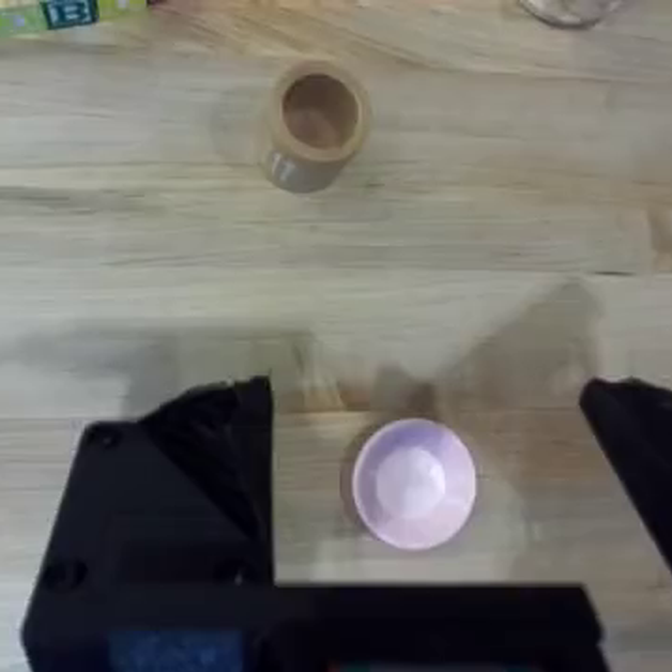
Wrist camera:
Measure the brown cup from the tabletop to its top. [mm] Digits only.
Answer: 59
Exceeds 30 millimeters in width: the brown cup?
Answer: yes
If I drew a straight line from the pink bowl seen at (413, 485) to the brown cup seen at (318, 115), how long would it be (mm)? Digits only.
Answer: 236
